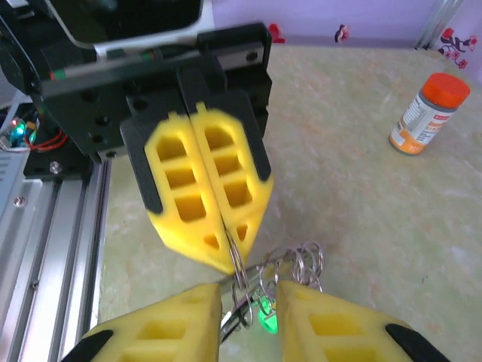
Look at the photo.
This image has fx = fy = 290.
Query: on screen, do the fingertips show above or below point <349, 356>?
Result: above
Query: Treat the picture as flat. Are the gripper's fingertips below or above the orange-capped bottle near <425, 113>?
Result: below
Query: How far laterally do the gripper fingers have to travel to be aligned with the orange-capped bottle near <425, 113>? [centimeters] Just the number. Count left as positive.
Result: -24.1
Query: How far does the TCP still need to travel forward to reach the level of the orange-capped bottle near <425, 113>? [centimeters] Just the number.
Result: 31.9
